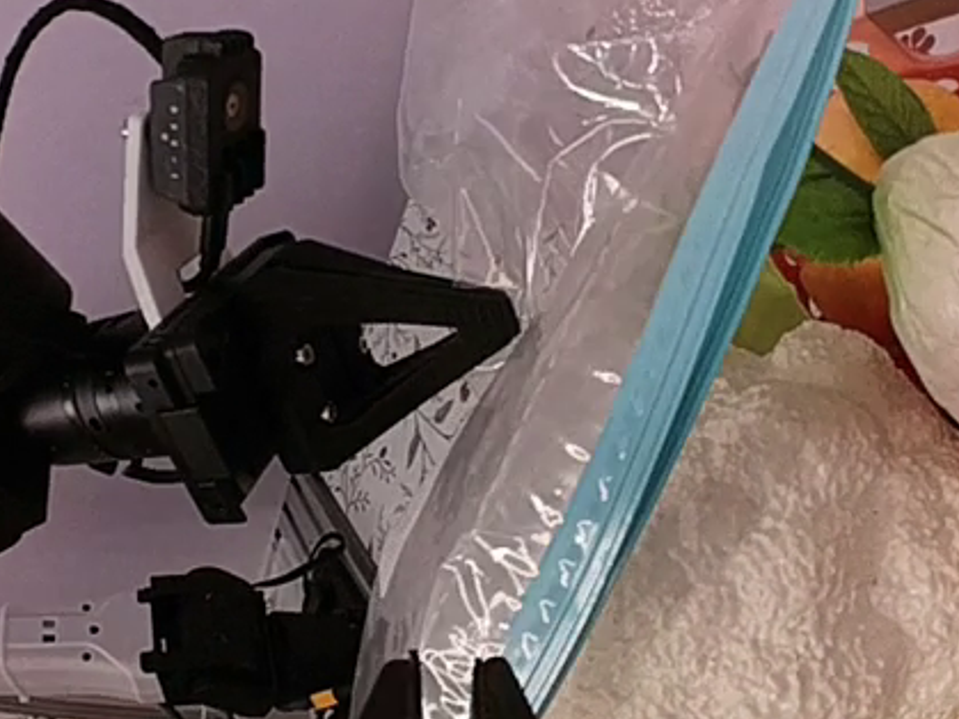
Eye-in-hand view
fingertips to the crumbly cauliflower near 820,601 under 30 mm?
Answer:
Nope.
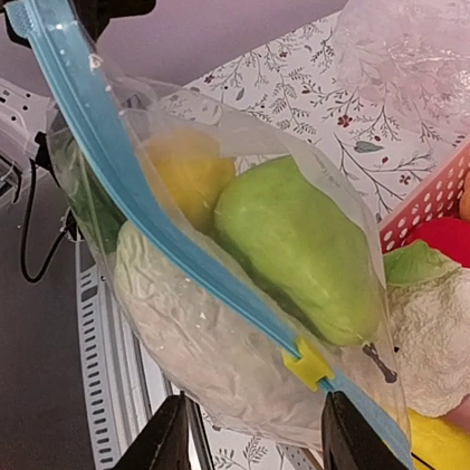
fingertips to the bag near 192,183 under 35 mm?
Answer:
Nope.
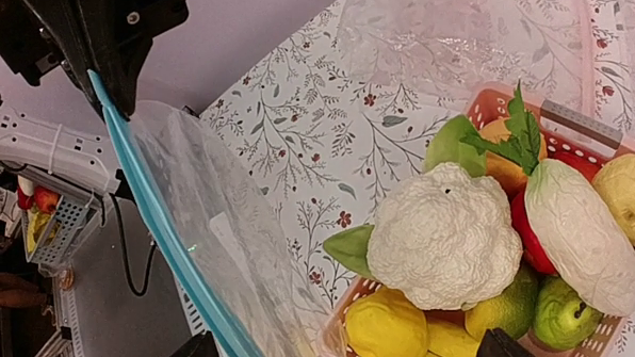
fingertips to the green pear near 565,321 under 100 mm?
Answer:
Nope.
